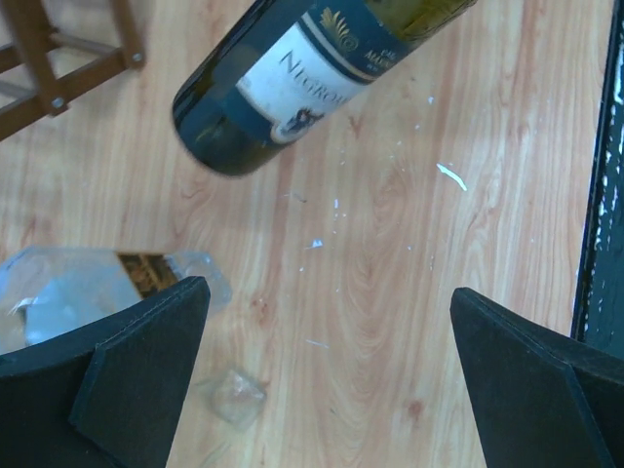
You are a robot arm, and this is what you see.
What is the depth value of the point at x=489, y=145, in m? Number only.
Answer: 0.358
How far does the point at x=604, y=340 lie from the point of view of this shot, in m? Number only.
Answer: 0.326
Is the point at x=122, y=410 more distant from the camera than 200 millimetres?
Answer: no
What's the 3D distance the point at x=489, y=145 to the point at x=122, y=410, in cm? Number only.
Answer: 34.9
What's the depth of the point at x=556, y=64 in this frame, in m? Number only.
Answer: 0.345
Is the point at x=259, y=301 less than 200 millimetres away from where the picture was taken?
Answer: no
